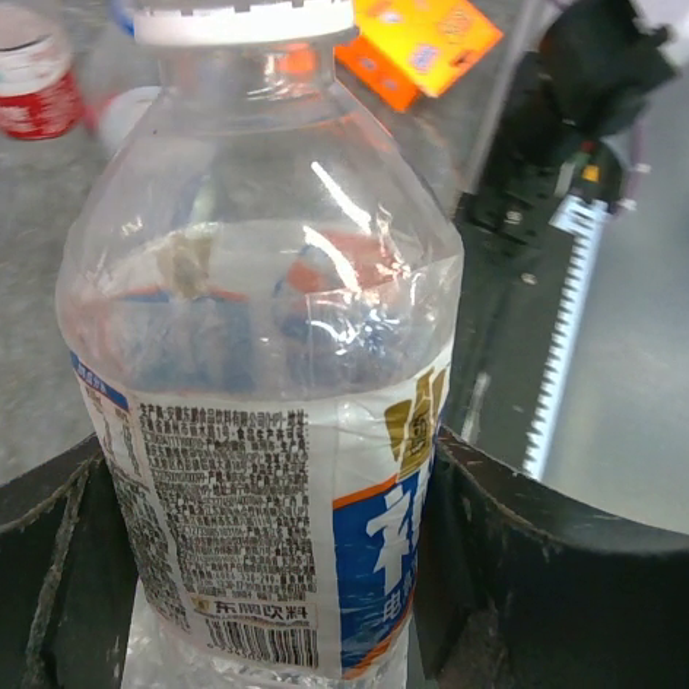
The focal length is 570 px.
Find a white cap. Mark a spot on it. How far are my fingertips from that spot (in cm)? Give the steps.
Where the fingertips would meet: pixel (275, 416), depth: about 14.9 cm
White cap: pixel (289, 21), depth: about 7.6 cm
Ahead = object depth - fingertip depth = 7.6 - 14.9 = -7.3 cm
Right of the fingertips: about 0.3 cm
Down from the fingertips: about -6.2 cm
Straight-line distance = sqrt(ahead^2 + right^2 + down^2) = sqrt((-7.3)^2 + 0.3^2 + (-6.2)^2) = 9.6 cm
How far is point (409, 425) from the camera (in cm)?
8.2
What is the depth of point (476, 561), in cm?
9.0
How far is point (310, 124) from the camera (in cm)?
8.5
